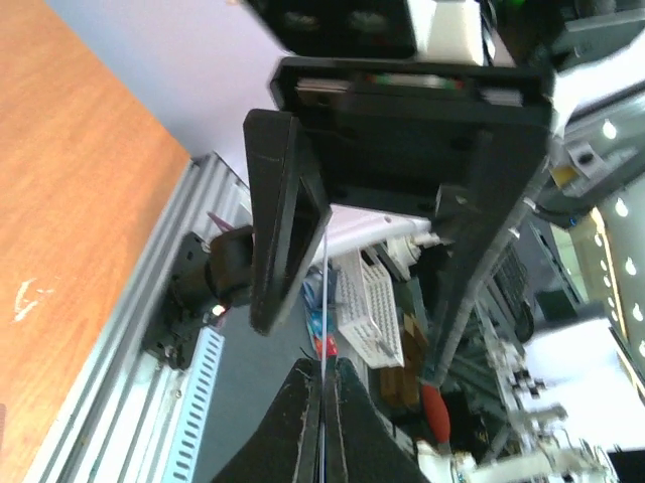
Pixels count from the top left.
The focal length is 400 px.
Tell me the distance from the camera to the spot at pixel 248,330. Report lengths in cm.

63cm

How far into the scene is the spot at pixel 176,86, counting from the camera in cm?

65cm

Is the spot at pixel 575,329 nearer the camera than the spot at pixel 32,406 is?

No

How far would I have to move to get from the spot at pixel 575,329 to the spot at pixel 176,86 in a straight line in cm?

349cm

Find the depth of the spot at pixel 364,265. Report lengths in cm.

103cm

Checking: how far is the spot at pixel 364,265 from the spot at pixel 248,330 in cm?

47cm

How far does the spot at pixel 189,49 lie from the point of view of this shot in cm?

61cm

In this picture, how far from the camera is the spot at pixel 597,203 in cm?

58cm

